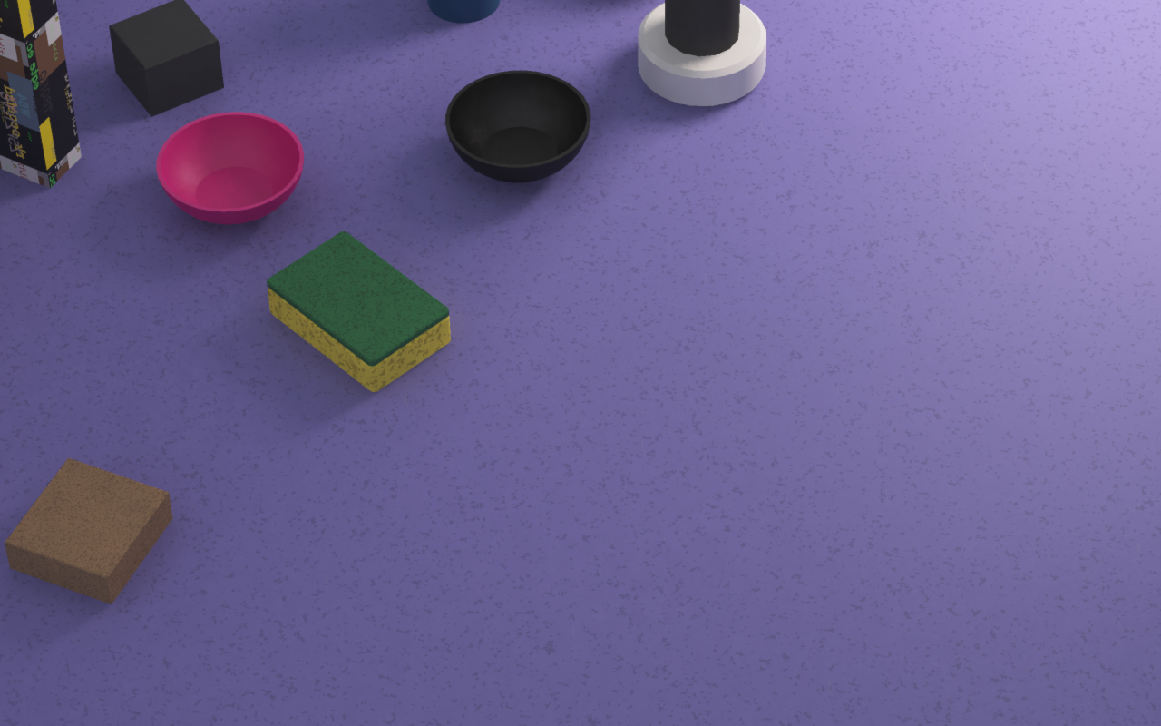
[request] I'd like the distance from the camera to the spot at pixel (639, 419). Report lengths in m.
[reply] It's about 2.22 meters away.
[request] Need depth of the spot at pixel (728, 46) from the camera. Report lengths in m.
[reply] I'd estimate 2.42 meters.
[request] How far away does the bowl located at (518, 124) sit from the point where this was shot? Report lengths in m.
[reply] 2.42 meters or so.
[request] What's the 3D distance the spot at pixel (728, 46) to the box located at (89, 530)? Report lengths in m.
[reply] About 0.62 meters apart.
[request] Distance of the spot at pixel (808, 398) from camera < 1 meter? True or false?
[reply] False.
